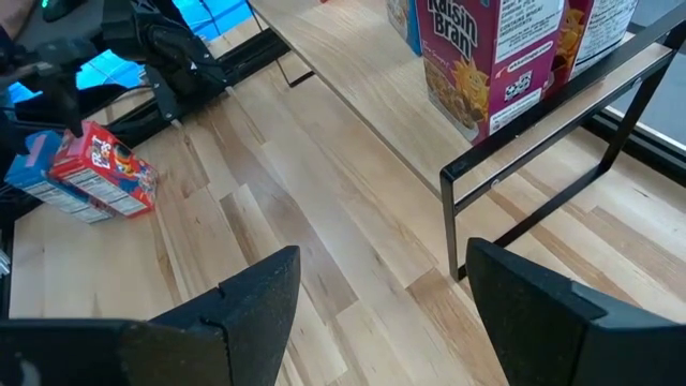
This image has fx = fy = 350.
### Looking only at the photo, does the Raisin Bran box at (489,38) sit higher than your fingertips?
yes

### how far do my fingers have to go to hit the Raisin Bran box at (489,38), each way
right 5.4 cm, up 6.7 cm and forward 7.9 cm

